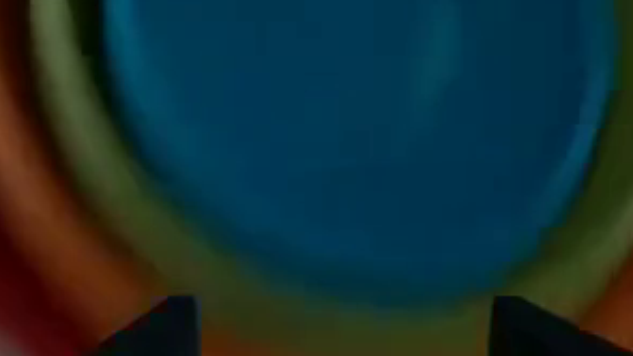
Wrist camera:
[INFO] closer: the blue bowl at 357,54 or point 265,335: Point 265,335
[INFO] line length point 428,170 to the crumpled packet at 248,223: Can't see any crumpled packet
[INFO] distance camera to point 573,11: 21.0 cm
